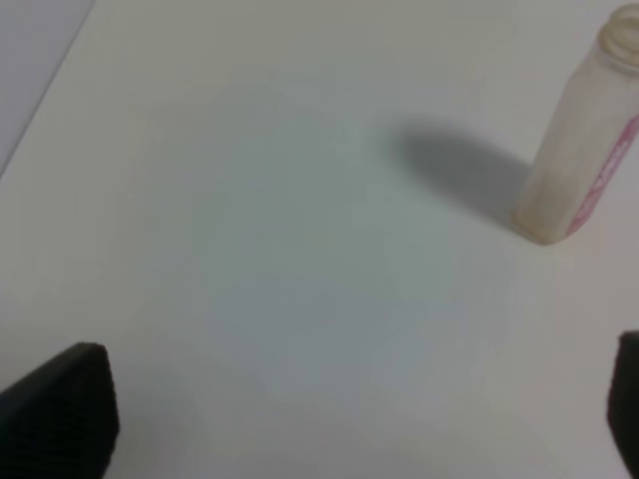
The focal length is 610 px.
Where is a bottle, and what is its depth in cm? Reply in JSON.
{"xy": [593, 129], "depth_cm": 32.4}
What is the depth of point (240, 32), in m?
0.55
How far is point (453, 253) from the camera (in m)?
0.39
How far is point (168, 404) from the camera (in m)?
0.32
